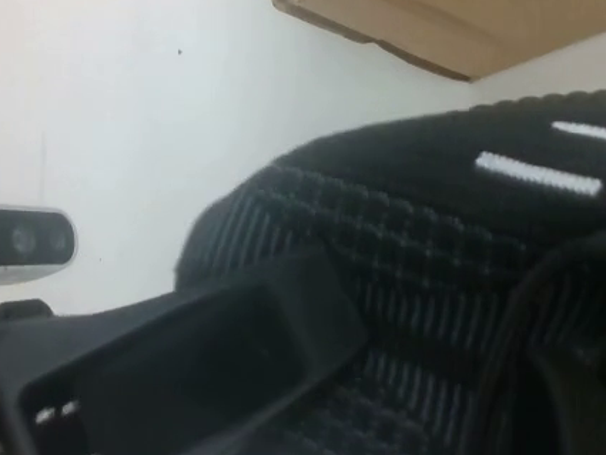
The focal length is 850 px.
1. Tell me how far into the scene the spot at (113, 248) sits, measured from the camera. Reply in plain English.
The camera sees the spot at (113, 248) at a depth of 24.4 in.
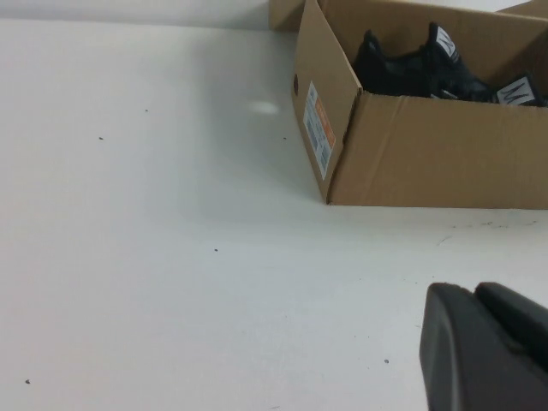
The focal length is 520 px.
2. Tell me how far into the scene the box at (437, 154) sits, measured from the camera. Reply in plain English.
The camera sees the box at (437, 154) at a depth of 18.8 in.
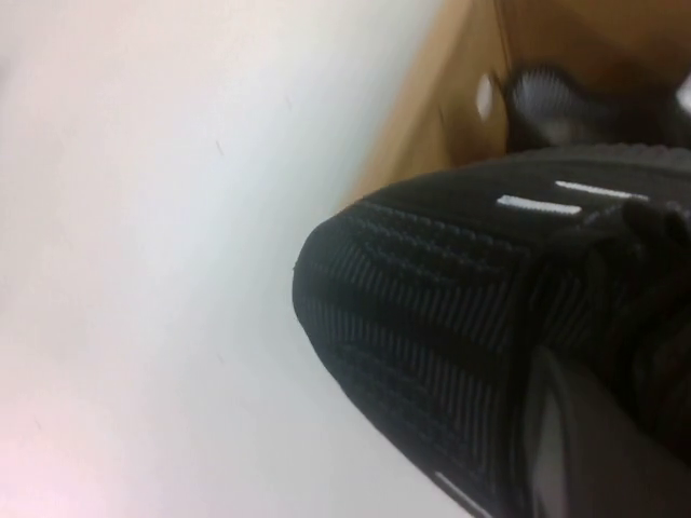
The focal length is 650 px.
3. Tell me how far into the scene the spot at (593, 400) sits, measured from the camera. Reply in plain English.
The camera sees the spot at (593, 400) at a depth of 3.6 in.
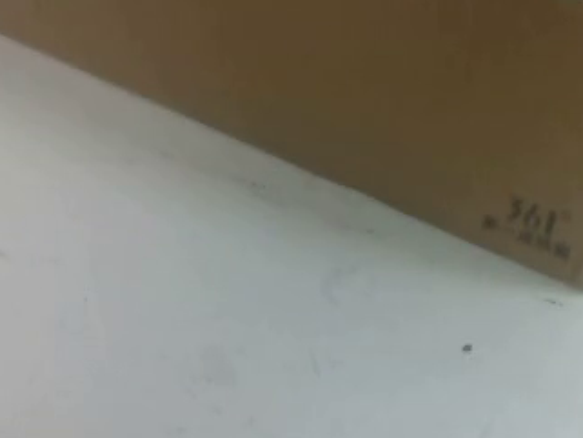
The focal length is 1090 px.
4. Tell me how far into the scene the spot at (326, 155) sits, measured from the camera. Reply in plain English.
The camera sees the spot at (326, 155) at a depth of 18.6 in.
